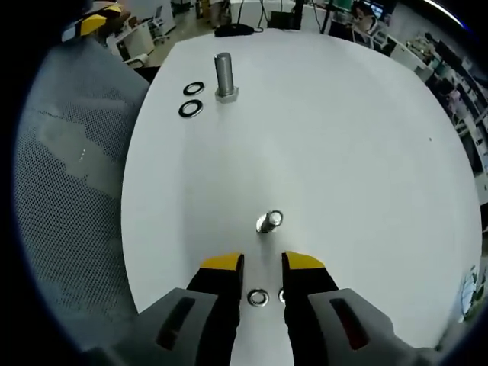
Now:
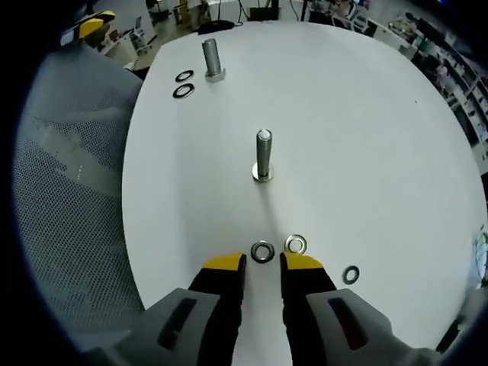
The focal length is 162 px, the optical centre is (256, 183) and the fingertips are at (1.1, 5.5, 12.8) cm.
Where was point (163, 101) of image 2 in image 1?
[168, 116]
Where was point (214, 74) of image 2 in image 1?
[226, 94]
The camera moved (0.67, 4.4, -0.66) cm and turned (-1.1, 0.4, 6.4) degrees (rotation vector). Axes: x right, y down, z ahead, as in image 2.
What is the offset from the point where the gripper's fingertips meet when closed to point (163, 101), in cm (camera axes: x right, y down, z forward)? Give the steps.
In image 1: (168, 116)
Lens distortion: too large to triangulate
Estimated depth ≈ 19.9 cm
Right of the camera ≈ -14.5 cm
Down from the camera ≈ -13.0 cm
Offset = (right, down, depth) - fingertips = (-14.5, -13.0, 19.9) - (1.1, 5.5, 12.8) = (-15.6, -18.5, 7.1) cm
Between the fingers? no
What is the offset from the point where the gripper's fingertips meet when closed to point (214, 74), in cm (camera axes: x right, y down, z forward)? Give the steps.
In image 1: (226, 94)
Lens distortion: too large to triangulate
Estimated depth ≈ 19.5 cm
Right of the camera ≈ -6.2 cm
Down from the camera ≈ -16.3 cm
Offset = (right, down, depth) - fingertips = (-6.2, -16.3, 19.5) - (1.1, 5.5, 12.8) = (-7.3, -21.8, 6.7) cm
Between the fingers? no
